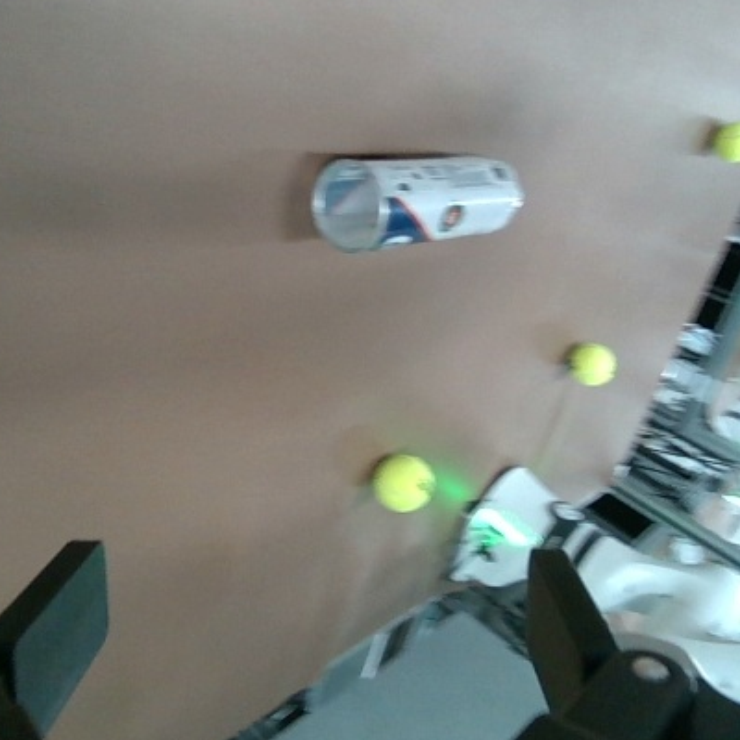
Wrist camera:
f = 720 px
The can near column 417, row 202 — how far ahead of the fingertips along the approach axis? 42.8 cm
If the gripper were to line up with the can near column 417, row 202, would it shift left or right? right
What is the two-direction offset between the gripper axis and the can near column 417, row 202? right: 5.3 cm, up: 11.7 cm
